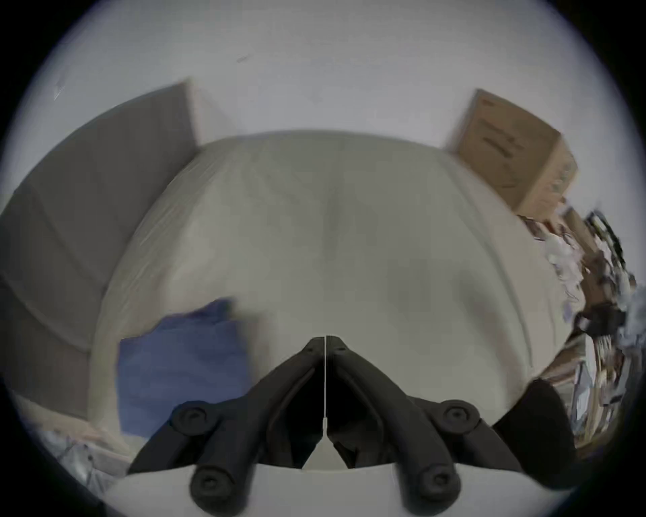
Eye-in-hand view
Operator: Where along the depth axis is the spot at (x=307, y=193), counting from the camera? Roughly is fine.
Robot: Roughly 0.45 m.
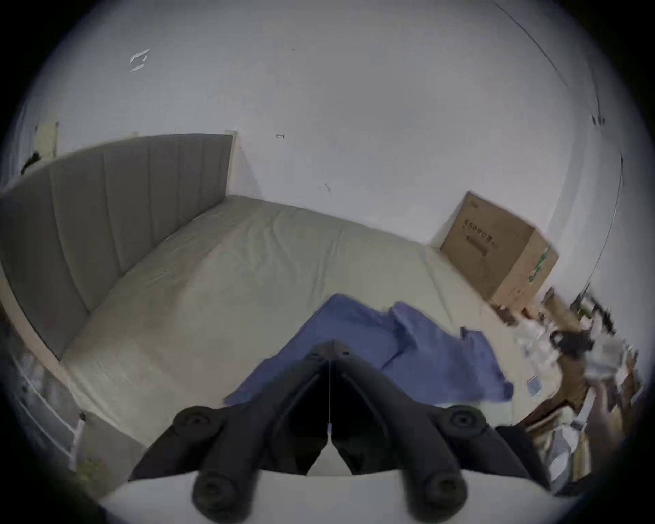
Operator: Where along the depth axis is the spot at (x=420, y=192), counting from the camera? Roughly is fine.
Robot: Roughly 1.09 m.
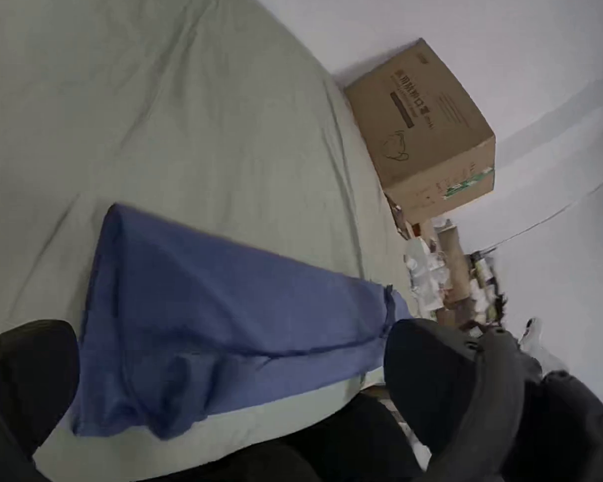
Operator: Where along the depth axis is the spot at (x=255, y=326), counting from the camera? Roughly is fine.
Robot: Roughly 0.26 m.
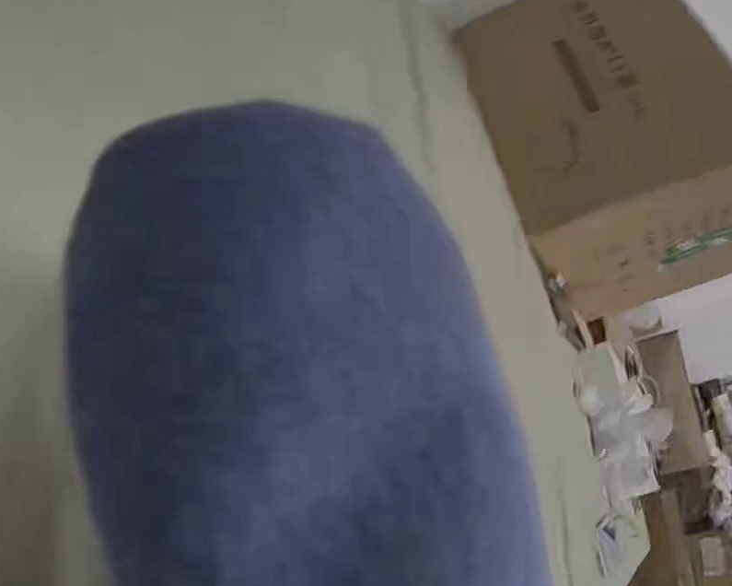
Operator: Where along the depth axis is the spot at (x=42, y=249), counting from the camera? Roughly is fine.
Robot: Roughly 0.15 m.
